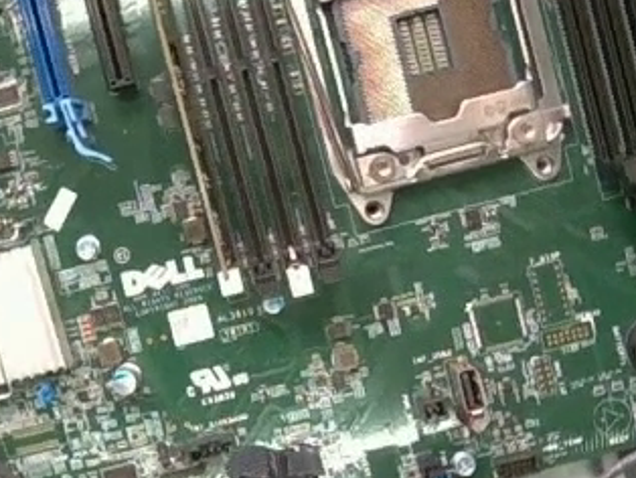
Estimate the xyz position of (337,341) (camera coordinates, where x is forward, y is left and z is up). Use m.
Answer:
(0.262, -0.006, -0.033)

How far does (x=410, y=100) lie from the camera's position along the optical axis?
10.11 inches

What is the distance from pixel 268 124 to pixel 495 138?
7.2 cm

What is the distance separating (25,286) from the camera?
24.5 cm

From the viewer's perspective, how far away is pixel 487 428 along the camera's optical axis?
266mm

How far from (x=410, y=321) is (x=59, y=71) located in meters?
0.137

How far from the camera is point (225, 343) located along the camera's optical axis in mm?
260

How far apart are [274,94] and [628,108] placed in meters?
0.111

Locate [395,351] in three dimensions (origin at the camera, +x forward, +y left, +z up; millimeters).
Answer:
(264, -25, -37)

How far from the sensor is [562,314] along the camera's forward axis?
0.267 meters

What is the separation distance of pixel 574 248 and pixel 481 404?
0.193ft

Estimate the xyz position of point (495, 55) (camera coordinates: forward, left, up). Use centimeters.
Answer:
(25.8, -5.5, 5.8)

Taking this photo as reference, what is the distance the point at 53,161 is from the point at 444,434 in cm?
15.6

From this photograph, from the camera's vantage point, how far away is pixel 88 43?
0.252 m

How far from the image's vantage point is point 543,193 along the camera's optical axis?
0.868ft

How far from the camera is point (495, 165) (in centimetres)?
26.3

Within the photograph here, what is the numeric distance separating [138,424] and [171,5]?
0.137 metres

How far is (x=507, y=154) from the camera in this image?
0.844 ft
